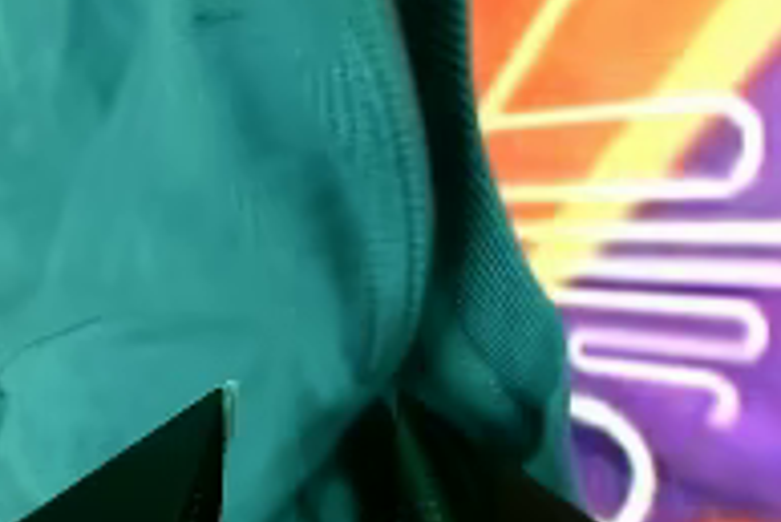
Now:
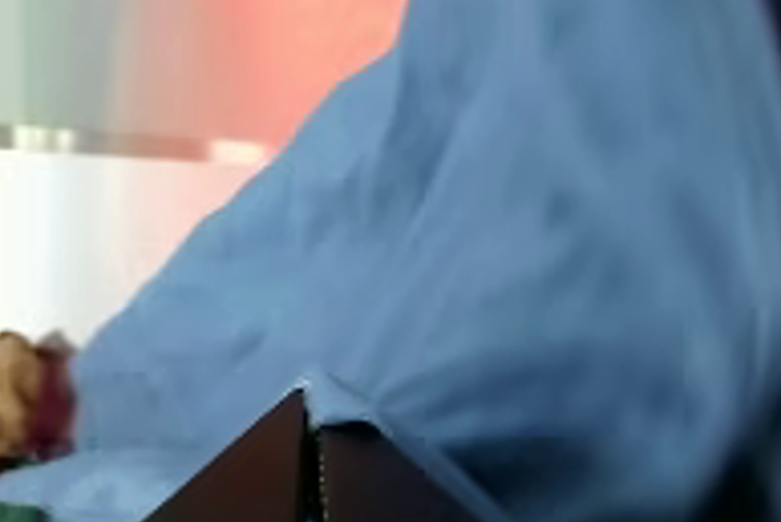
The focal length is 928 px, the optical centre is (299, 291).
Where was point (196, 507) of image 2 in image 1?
on the gripper
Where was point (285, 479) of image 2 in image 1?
on the gripper
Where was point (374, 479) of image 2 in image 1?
on the gripper
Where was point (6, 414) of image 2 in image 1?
out of view
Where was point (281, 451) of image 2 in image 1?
on the gripper
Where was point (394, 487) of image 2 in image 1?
on the gripper
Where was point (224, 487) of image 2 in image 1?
on the gripper
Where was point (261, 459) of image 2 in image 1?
on the gripper
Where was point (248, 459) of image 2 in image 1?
on the gripper
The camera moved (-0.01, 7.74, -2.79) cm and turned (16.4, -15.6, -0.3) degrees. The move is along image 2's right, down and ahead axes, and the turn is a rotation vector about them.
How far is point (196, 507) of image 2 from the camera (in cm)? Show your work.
Match in image 1: it moves with the camera, so can't triangulate
Depth by eye ≈ 13.9 cm
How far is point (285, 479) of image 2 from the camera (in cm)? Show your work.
Match in image 1: it moves with the camera, so can't triangulate
Depth by eye ≈ 15.1 cm
